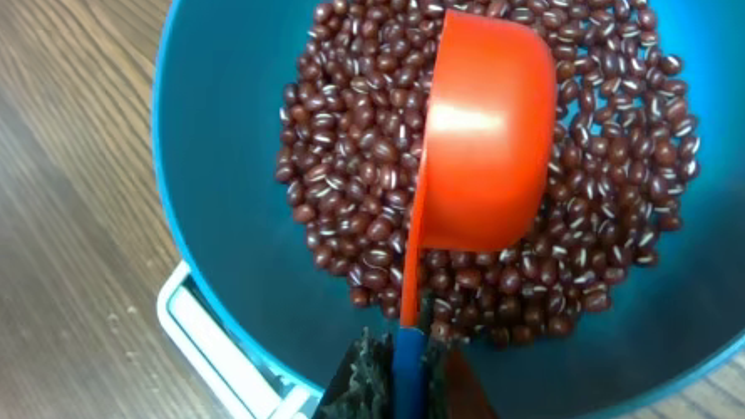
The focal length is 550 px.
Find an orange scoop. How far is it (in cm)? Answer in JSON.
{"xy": [488, 134], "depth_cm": 11.8}
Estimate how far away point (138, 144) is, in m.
0.273
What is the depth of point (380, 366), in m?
0.078
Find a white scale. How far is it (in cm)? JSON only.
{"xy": [268, 403], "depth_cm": 21.0}
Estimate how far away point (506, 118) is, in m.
0.119
